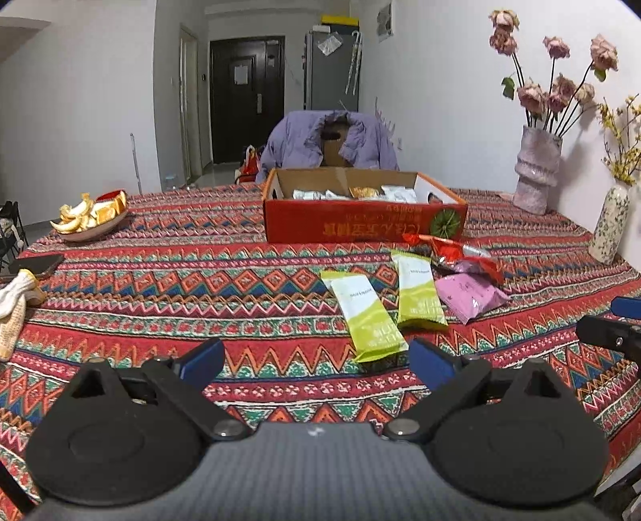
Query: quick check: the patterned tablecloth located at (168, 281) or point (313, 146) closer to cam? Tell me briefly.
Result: The patterned tablecloth located at (168, 281), by the look of it.
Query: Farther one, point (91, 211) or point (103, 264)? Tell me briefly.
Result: Point (91, 211), it's more distant.
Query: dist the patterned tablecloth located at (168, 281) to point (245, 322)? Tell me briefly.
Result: They're about 14.1 centimeters apart.
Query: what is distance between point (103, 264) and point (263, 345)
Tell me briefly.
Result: It comes to 32.0 centimeters.
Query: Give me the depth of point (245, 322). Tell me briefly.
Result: 30.0 centimeters.
